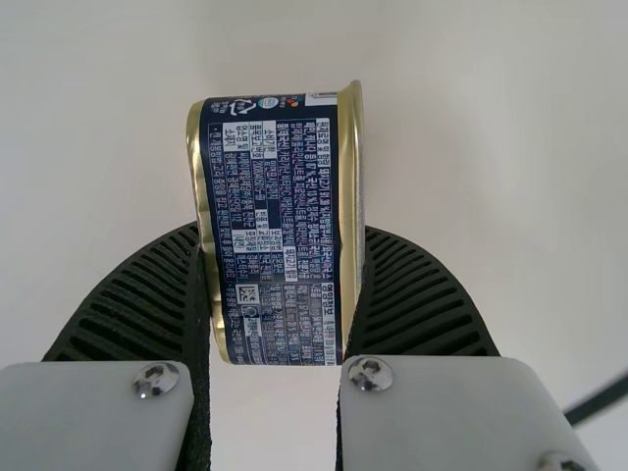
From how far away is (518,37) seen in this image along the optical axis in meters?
0.206

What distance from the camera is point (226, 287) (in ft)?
0.360

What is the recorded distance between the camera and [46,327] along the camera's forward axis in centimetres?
21.4

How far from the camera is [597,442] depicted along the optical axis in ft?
0.975

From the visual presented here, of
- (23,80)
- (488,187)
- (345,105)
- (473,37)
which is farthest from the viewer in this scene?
(488,187)

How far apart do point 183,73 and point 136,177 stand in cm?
5.8

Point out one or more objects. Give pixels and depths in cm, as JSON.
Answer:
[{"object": "can", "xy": [281, 225], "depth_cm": 10.4}]

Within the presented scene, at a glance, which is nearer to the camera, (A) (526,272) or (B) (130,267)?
(B) (130,267)

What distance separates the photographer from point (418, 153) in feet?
0.708

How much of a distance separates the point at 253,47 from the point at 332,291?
0.140m

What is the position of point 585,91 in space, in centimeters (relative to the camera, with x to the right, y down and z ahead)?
(15.6, -8.2, 21.9)

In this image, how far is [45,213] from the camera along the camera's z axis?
0.648ft

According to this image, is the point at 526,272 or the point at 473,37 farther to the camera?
the point at 526,272

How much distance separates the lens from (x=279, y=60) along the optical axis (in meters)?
0.193

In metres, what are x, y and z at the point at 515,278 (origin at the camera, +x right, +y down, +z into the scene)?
(0.129, 0.028, 0.247)

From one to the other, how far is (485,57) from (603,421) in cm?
28.5

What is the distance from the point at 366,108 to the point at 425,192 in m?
0.059

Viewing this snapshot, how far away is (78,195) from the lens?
0.197 meters
